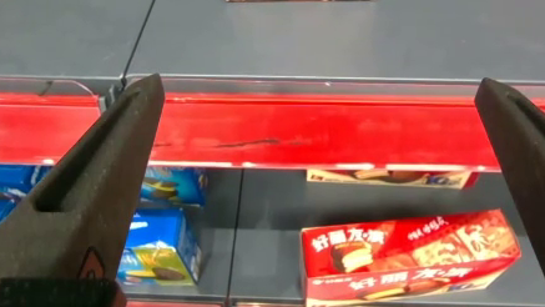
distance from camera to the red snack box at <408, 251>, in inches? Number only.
18.4
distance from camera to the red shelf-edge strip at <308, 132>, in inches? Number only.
8.6
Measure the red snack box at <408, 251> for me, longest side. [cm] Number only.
25.0
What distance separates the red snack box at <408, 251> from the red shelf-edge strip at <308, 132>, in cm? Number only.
32.0
